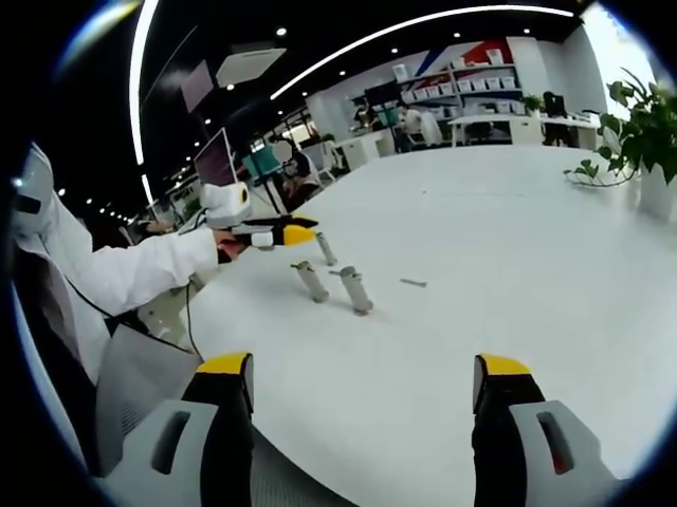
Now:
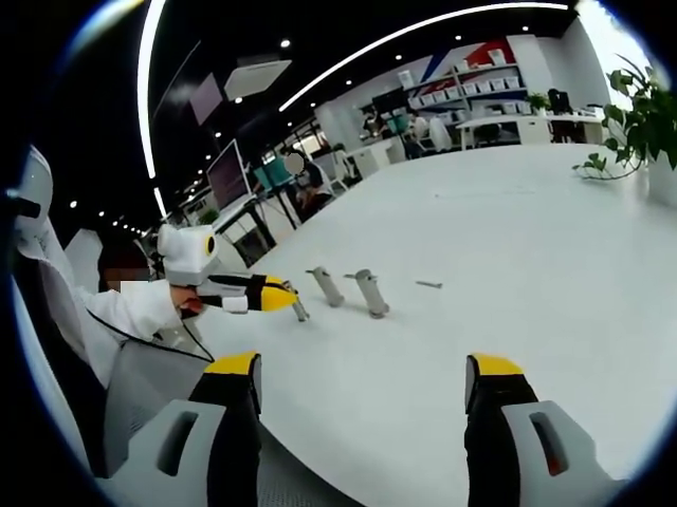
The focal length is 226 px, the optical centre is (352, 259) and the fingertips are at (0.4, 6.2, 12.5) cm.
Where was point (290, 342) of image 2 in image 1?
[274, 336]
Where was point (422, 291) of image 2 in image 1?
[406, 289]
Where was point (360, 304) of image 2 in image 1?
[344, 301]
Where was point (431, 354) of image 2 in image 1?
[414, 353]
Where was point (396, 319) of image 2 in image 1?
[380, 317]
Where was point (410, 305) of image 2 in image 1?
[395, 303]
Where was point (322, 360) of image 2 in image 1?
[306, 356]
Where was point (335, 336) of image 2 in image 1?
[319, 332]
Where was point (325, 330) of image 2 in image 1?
[309, 325]
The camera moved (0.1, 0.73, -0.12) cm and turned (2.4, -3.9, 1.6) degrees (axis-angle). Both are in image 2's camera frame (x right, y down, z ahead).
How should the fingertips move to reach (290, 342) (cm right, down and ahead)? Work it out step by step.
In image 1: (274, 336)
Lens distortion: small
Corrected for the turn = (274, 336) rotated by (-2.4, 3.9, -1.6) degrees = (292, 347)
Disparity in y = 347 - 342 = 5 px, too small to triangulate
Estimated depth ~ 30.0 cm
Right of the camera ~ -8.9 cm
Down from the camera ~ 11.9 cm
Offset = (right, down, depth) - fingertips = (-8.9, 11.9, 30.0) - (0.4, 6.2, 12.5) = (-9.3, 5.7, 17.5) cm
If I closed now, would that point be between the fingertips? no
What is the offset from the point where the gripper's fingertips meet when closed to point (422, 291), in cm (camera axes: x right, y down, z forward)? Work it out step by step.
In image 1: (406, 289)
Lens distortion: small
Corrected for the turn = (406, 289) rotated by (-2.4, 3.9, -1.6) degrees = (424, 298)
Disparity in y = 298 - 291 = 7 px, too small to triangulate
Estimated depth ~ 28.5 cm
Right of the camera ~ 9.2 cm
Down from the camera ~ 4.1 cm
Offset = (right, down, depth) - fingertips = (9.2, 4.1, 28.5) - (0.4, 6.2, 12.5) = (8.8, -2.1, 16.0) cm
If I closed now, would that point be between the fingertips? no
